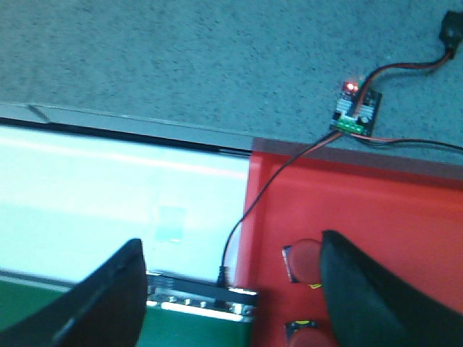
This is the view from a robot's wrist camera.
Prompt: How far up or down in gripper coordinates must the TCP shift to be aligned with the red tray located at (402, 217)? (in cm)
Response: down by 11.5 centimeters

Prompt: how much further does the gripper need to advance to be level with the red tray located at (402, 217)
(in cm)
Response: 24.2 centimeters

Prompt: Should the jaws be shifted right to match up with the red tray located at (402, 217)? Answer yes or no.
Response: yes

